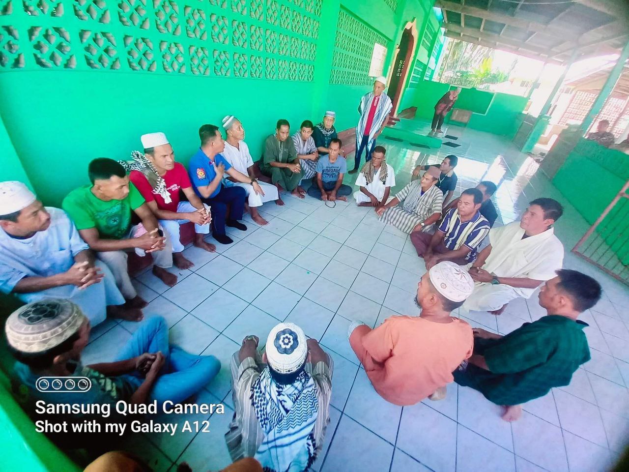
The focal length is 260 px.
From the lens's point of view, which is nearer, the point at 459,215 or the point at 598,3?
the point at 459,215

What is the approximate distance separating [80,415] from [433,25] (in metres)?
15.3

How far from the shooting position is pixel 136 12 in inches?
78.7

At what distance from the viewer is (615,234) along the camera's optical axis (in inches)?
161

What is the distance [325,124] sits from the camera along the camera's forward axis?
4.42m

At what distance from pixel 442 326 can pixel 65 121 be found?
8.93ft

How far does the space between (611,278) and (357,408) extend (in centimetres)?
423

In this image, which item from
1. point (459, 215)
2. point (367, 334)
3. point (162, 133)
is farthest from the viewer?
point (459, 215)

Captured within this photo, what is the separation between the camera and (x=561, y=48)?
31.4 ft

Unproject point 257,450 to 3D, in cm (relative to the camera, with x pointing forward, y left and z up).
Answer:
(107, 24, -90)

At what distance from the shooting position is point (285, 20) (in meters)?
3.42

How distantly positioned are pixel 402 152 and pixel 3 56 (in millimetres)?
7389

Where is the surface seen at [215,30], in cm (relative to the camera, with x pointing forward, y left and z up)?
(261, 100, 210)

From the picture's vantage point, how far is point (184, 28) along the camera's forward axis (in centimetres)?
231

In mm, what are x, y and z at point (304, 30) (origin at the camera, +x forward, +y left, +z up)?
(3861, 145, 3106)

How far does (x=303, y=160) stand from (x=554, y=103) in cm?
1272

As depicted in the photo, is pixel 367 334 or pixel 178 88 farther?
pixel 178 88

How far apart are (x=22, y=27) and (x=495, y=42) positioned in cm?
1773

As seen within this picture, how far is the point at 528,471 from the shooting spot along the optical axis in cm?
152

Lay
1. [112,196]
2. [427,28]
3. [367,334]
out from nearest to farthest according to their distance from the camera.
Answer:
[367,334], [112,196], [427,28]

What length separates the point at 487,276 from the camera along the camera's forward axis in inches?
89.0

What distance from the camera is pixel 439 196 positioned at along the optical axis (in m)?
3.20

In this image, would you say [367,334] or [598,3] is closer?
[367,334]
